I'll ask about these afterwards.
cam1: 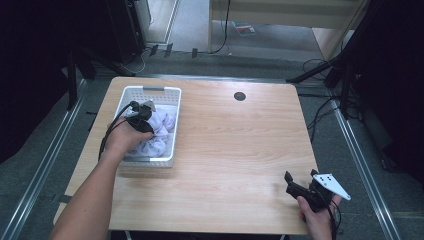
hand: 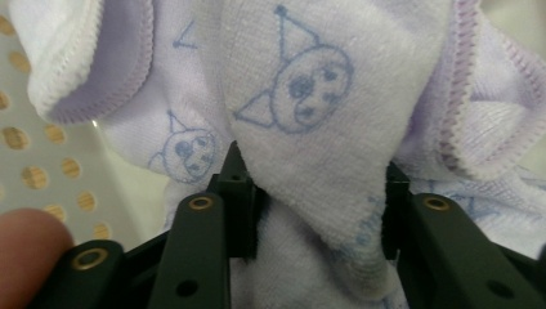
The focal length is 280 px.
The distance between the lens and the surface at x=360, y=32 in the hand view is 2.6 inches.
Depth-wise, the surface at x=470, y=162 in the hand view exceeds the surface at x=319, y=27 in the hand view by 0.8 inches.
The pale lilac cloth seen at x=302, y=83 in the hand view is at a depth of 2.7 inches.
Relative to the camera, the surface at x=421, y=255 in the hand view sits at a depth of 2.5 inches.
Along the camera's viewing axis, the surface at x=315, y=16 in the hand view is 2.6 inches out.
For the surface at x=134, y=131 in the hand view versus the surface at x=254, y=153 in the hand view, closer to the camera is the surface at x=254, y=153 in the hand view.
